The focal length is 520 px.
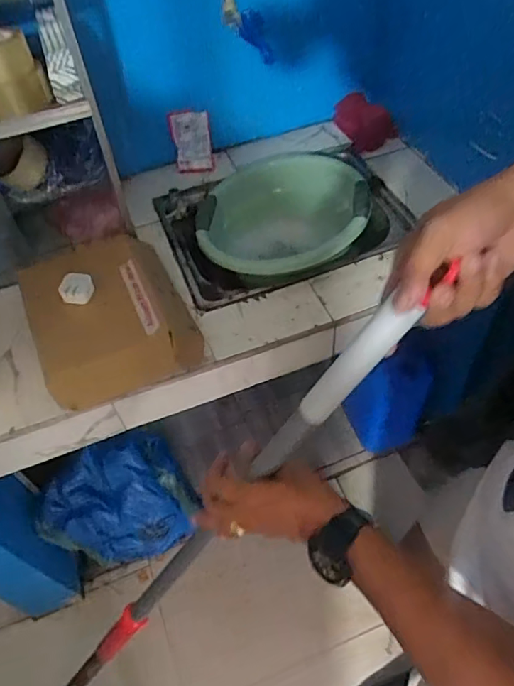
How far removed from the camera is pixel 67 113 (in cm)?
81.3

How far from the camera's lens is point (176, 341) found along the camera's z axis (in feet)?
2.748

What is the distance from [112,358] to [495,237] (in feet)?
1.879

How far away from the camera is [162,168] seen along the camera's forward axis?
4.021 ft

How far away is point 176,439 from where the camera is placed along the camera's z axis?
5.550 feet

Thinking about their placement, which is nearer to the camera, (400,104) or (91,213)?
(91,213)

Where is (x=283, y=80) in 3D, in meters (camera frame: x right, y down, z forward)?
(0.058, -0.574, 1.146)

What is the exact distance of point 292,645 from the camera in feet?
4.497

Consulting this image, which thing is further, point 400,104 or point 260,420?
point 260,420

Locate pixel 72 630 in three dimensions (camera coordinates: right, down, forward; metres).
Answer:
(-0.498, 0.773, 1.410)

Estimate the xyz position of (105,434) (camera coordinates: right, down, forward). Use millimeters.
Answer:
(-261, 158, 902)

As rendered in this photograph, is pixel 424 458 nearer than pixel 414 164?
No

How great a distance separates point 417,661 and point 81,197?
91.7 centimetres

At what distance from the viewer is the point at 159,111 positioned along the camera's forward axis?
1122mm

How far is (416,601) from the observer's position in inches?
16.51

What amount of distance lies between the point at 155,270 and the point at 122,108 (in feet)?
1.171

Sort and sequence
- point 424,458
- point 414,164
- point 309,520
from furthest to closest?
point 424,458
point 414,164
point 309,520

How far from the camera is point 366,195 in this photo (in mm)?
1023

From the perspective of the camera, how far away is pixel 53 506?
3.906 feet

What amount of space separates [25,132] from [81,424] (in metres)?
0.470

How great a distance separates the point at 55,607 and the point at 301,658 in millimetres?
660

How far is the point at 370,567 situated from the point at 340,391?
0.154m

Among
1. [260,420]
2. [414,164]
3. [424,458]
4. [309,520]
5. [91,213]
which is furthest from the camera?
[260,420]
